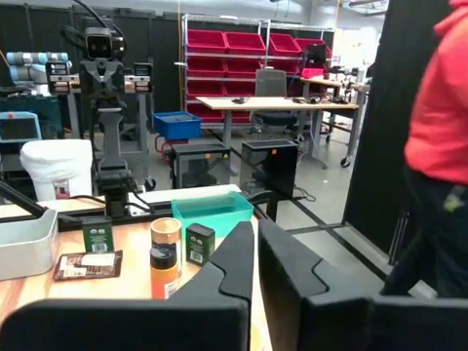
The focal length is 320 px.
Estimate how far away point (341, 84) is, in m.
3.92
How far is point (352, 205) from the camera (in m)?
2.06
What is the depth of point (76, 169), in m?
2.10
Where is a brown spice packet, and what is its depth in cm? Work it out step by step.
Location: (96, 264)
Endpoints: (56, 267), (120, 263)
Apparent span = √((120 − 56)² + (267 − 263)²) = 64 px
True span ≈ 12.3 cm
Depth = focal length × true span ÷ apparent span = 320 × 12.3 ÷ 64 = 61.5 cm
